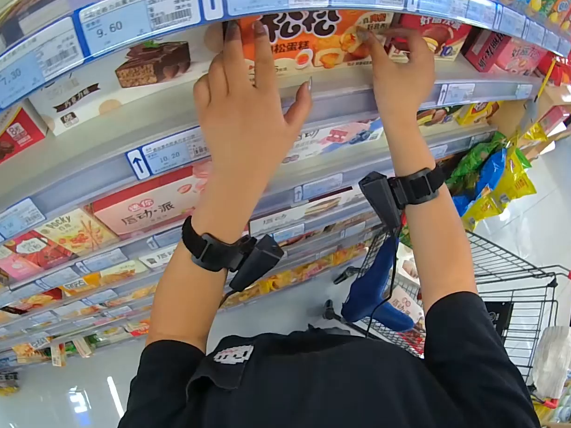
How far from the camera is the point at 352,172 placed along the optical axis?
0.496 meters

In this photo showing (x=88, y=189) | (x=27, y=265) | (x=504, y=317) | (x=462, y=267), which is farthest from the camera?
(x=504, y=317)

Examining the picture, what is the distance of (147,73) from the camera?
0.874 feet

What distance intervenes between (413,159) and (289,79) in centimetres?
17.2

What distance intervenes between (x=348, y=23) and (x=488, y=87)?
11.98 inches

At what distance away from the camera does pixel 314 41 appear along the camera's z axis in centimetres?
28.2

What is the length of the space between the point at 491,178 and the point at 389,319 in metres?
0.441

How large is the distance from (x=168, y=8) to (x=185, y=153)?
0.158 metres

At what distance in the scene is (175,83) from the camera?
292 millimetres

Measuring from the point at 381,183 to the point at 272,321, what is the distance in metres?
1.114

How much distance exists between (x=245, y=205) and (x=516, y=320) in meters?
1.047

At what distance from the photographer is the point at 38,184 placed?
22.8cm

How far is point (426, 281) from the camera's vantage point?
0.324 metres

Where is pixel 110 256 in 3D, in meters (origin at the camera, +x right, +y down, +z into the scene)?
(-0.290, 0.069, 0.412)

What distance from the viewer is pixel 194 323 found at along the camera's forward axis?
286 mm

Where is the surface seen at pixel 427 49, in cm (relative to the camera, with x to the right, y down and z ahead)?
(17.1, -20.0, 27.5)

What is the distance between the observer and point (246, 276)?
0.304 meters

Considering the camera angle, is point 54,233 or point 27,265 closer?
point 54,233

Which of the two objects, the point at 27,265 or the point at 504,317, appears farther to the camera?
the point at 504,317

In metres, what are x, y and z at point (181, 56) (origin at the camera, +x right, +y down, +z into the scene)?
(-0.113, -0.175, 0.269)

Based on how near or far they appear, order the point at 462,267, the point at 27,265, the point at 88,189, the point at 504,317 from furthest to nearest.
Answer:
the point at 504,317 → the point at 27,265 → the point at 462,267 → the point at 88,189

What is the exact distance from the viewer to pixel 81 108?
258 mm

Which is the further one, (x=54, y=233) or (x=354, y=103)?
(x=354, y=103)
